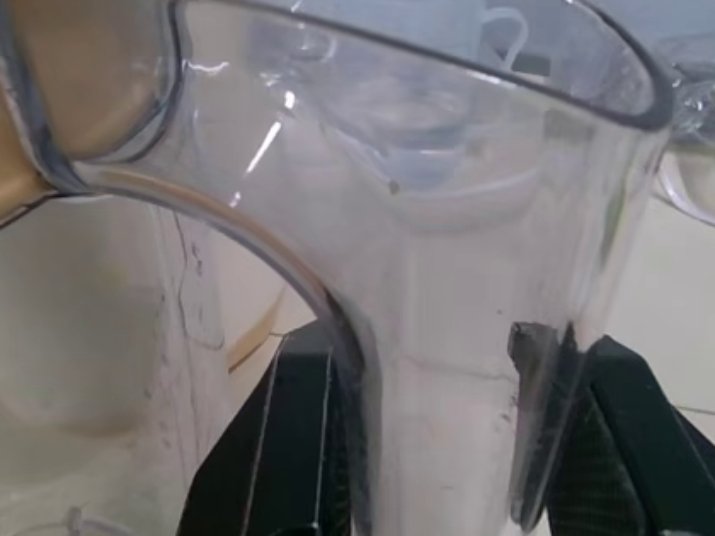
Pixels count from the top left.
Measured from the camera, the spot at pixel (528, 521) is 8 cm away.
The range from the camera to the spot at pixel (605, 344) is 8 cm.
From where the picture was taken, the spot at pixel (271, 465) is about 6 cm away.
